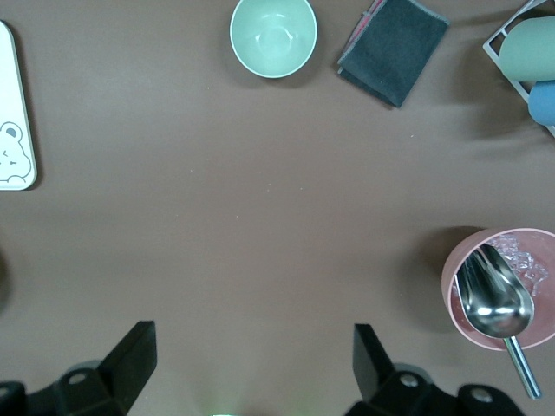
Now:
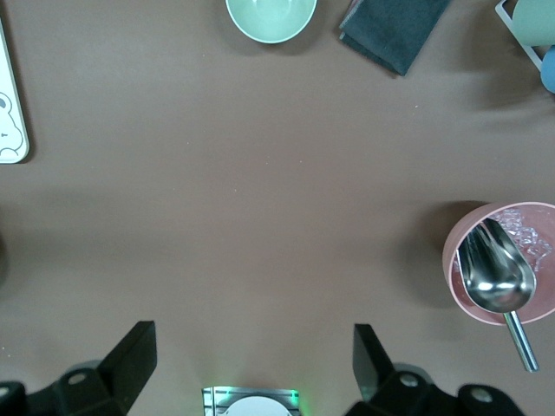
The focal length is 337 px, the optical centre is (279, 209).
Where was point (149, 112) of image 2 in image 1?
[155, 141]
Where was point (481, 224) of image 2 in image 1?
[478, 249]
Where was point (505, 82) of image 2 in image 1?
[495, 114]
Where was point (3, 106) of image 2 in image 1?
[14, 135]
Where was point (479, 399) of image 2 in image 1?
on the gripper
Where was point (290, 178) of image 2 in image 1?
[290, 205]
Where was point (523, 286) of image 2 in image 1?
[521, 311]
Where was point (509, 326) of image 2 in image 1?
[509, 351]
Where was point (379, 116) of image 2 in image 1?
[376, 145]
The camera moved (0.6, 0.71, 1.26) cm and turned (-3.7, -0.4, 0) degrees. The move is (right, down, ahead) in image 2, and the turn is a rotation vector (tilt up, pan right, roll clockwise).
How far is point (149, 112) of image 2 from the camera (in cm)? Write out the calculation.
Same point in image 1: (155, 141)
Lens distortion: small
With the camera's turn undone = (155, 141) rotated by (3.7, 0.4, 0) degrees = (156, 118)
Shift in x = 156 − 149 = 7 px, too small to triangulate
Depth by eye ≈ 52.8 cm
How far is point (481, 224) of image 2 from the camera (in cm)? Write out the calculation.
Same point in image 1: (478, 249)
Lens distortion: small
With the camera's turn undone = (478, 249) rotated by (3.7, 0.4, 0) degrees = (480, 227)
Shift in y = 227 − 224 = 3 px, too small to triangulate
Depth by eye ≈ 50.4 cm
